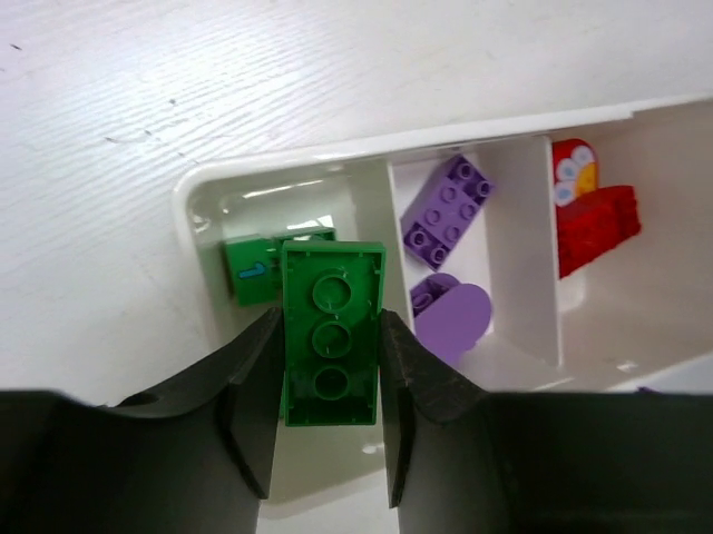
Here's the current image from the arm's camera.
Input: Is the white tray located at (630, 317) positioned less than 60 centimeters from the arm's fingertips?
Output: Yes
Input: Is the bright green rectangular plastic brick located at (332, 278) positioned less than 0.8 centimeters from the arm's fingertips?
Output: No
